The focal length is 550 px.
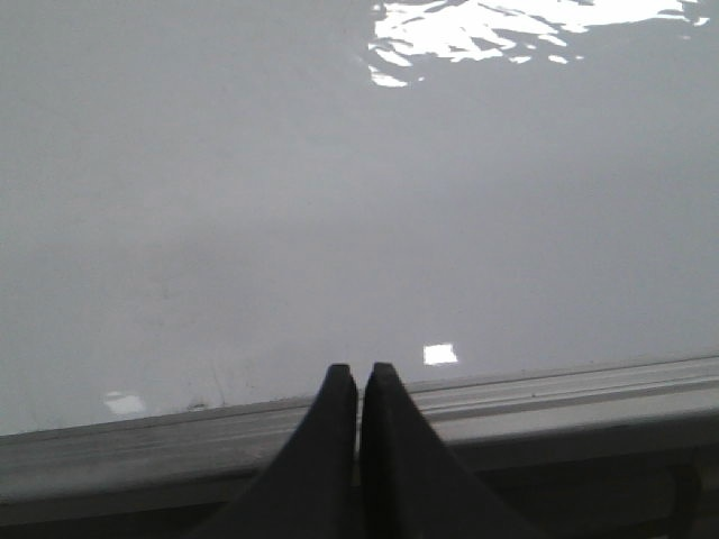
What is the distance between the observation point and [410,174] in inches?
6.76

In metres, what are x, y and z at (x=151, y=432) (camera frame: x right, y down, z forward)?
(-0.062, 0.056, 0.167)

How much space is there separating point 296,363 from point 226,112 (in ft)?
0.264

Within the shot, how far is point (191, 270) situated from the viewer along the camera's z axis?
170 millimetres

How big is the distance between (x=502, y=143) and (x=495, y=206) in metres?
0.021

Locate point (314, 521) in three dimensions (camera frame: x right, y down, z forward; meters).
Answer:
(-0.005, 0.031, 0.063)

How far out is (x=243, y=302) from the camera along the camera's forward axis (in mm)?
168

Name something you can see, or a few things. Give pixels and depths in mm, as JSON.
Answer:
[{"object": "rail", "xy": [539, 393], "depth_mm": 163}]

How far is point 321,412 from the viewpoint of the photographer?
0.297ft

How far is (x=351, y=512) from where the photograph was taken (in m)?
0.071

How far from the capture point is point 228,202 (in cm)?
17.2

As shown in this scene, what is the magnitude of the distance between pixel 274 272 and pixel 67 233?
6.5cm

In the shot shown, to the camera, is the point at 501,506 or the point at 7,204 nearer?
the point at 501,506

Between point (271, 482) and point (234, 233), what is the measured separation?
0.108 m

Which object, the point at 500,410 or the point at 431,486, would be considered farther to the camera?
the point at 500,410

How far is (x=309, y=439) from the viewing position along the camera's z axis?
82 mm

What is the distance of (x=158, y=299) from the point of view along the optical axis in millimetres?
170
